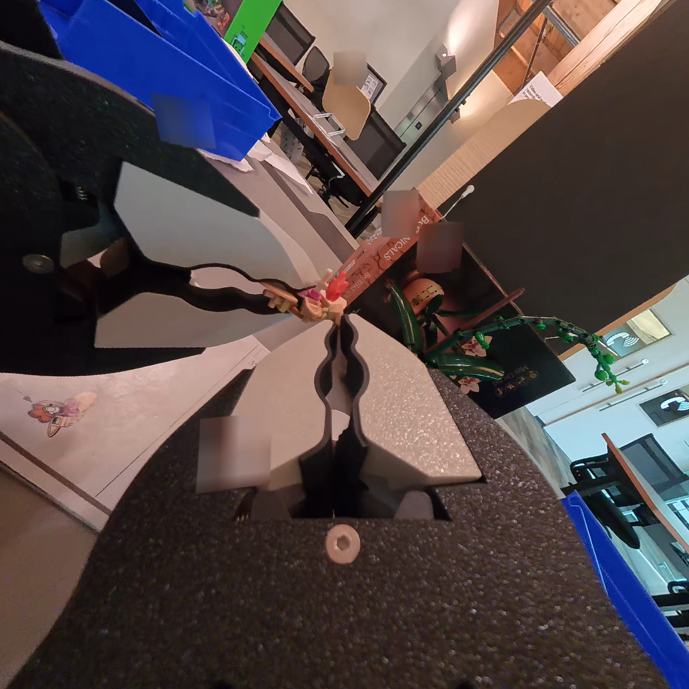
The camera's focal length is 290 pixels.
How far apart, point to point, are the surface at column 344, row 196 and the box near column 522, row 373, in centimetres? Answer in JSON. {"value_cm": 185.4}
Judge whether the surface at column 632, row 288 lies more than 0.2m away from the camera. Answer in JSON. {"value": true}
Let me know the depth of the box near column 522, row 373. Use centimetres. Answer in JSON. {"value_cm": 34.2}
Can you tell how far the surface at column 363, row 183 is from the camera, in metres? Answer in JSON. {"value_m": 1.707}
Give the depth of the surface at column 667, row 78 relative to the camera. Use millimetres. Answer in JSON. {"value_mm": 366}
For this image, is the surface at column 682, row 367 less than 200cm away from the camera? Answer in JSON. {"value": false}
